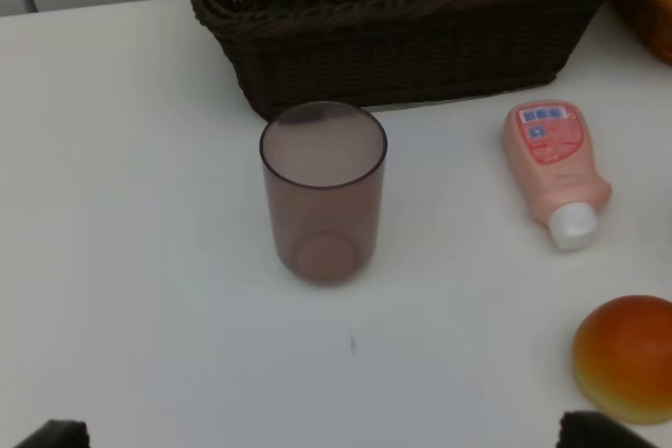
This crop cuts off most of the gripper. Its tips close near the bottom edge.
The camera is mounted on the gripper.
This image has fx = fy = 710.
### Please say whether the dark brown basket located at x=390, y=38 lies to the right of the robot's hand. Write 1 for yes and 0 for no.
1

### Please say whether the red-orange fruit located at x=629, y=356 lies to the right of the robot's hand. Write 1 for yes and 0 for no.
1

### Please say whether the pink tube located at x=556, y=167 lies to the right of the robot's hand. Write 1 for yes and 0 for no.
1

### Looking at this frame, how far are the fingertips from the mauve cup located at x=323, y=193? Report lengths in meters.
0.24 m

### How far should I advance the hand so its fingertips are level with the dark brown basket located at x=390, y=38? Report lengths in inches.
15 in

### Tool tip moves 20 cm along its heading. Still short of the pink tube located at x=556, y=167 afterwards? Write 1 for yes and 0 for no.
1

